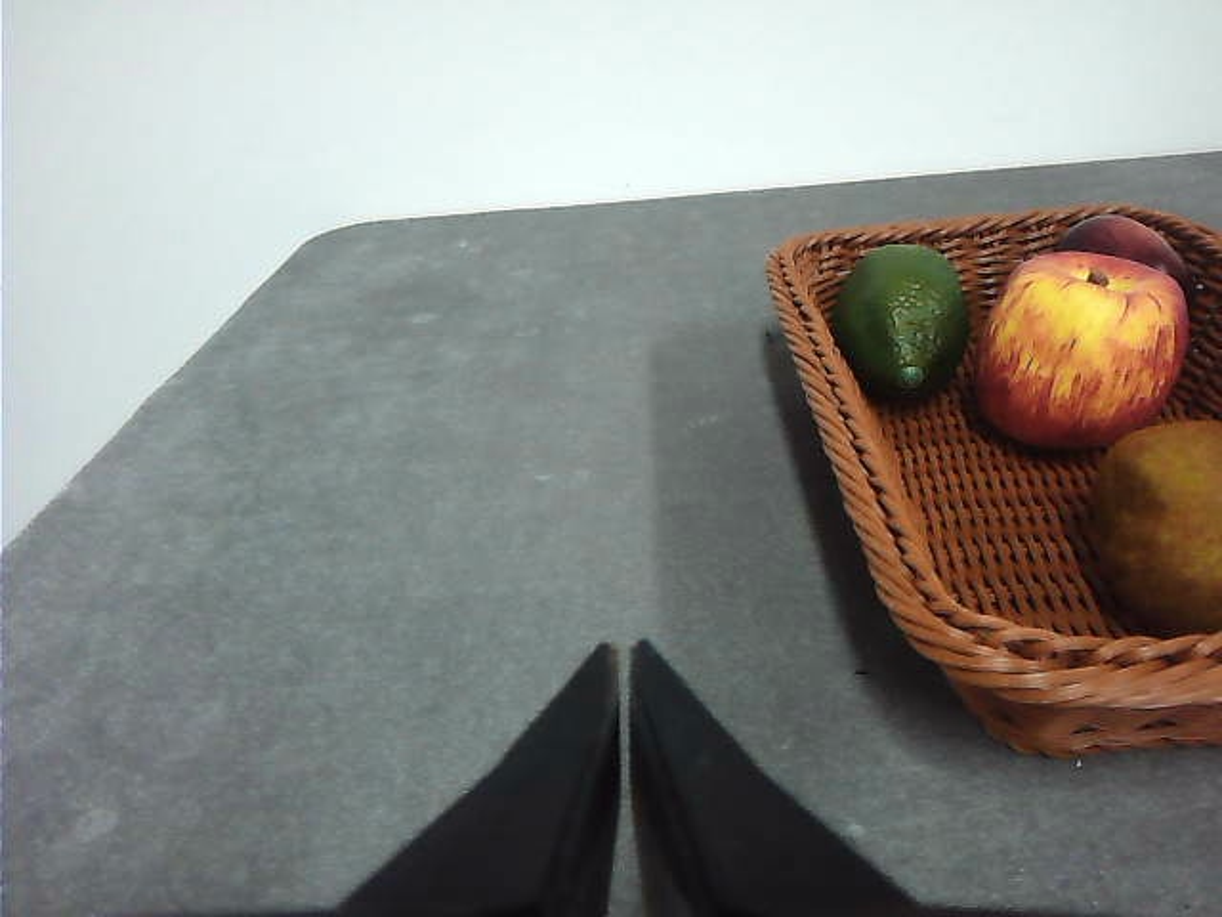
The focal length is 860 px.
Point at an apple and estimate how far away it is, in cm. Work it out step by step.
Pixel: (1083, 335)
Edge pixels: (1060, 445), (1102, 255)
Size in the image = sqrt((1102 - 1060)**2 + (445 - 255)**2) = 195 px
Actual size ~ 7.4 cm
Distance = focal length * actual size / size in the image = 860 * 7.4 / 195 = 32.6 cm
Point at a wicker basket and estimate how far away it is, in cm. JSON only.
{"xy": [969, 516], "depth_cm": 31.3}
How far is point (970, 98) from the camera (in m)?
0.664
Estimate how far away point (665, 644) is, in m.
0.287
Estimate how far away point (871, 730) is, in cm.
25.2
